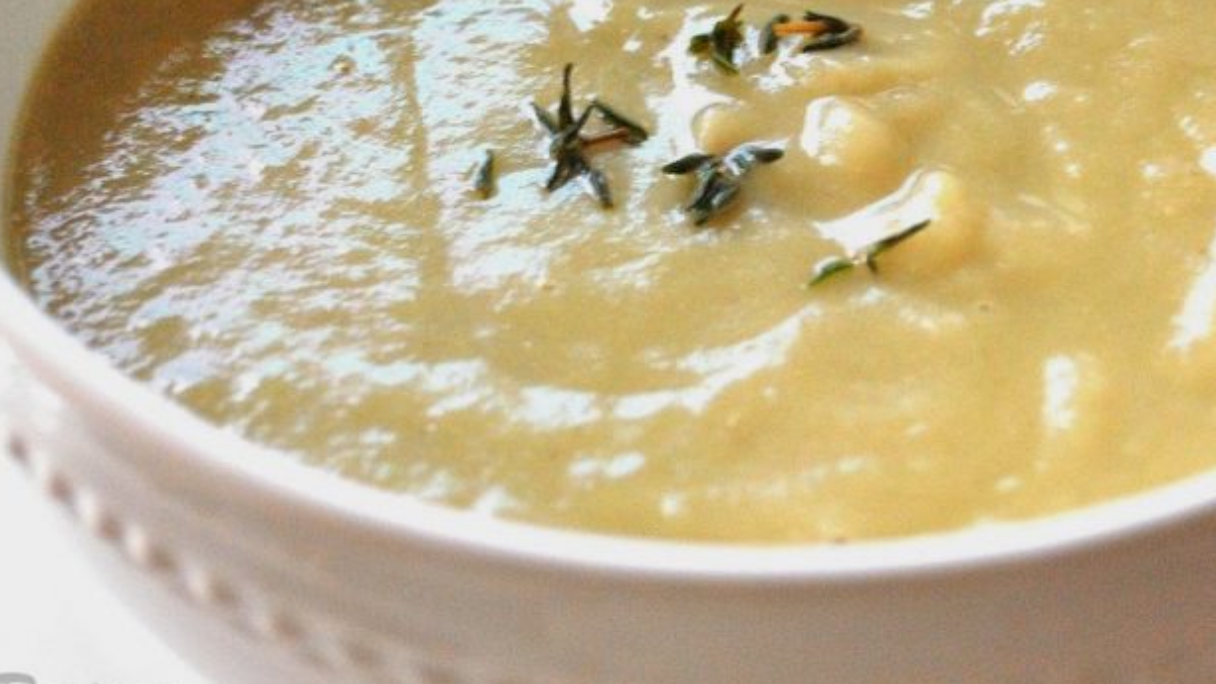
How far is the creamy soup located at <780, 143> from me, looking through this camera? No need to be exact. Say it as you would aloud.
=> twenty-nine centimetres
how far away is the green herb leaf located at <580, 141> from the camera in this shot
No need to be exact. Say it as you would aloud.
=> twenty-nine centimetres
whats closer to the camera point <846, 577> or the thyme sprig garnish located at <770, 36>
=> point <846, 577>
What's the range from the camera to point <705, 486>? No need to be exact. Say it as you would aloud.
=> twenty-six centimetres
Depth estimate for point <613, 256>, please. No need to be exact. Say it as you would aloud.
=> twenty-eight centimetres
